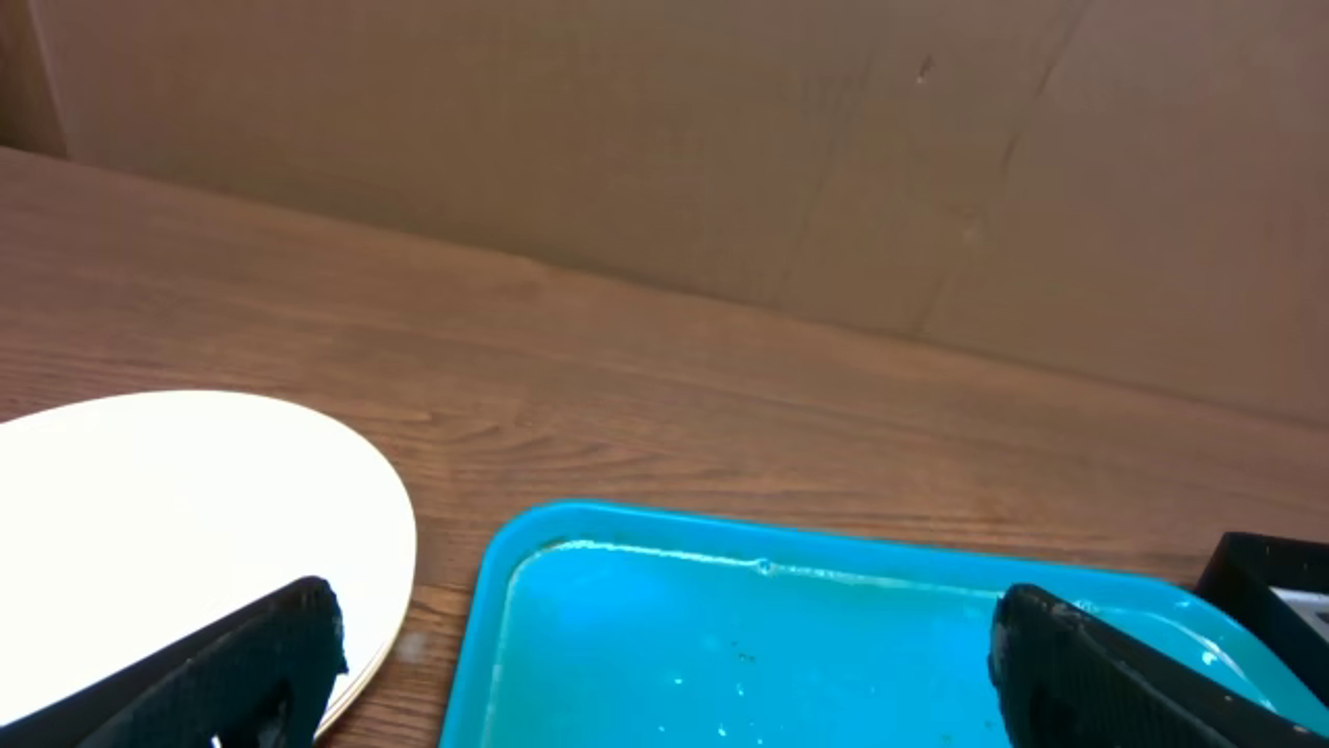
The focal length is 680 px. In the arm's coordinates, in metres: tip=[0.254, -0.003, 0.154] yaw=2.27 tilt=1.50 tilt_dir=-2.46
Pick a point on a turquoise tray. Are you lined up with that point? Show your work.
Turquoise tray: at (675, 630)
Spot straight below the gripper: below the image
Error right in the image: about 0.045 m
Error up in the image: about 0.133 m
Image right, in the arm's axes = (cos(yaw), sin(yaw)) = (cos(2.27), sin(2.27)) = (-0.644, 0.765)
Image up, in the arm's axes = (-sin(yaw), cos(yaw)) = (-0.765, -0.644)
Move = error right * image right + error up * image up = 0.045 * (-0.644, 0.765) + 0.133 * (-0.765, -0.644) = (-0.131, -0.051) m
Goal = tip + move = (0.254, -0.003) + (-0.131, -0.051) = (0.123, -0.054) m
Distance to move = sqrt((-0.131)^2 + (-0.051)^2) = 0.141 m
Lined up (within 0.02 m)? 0.141 >= 0.02, so no
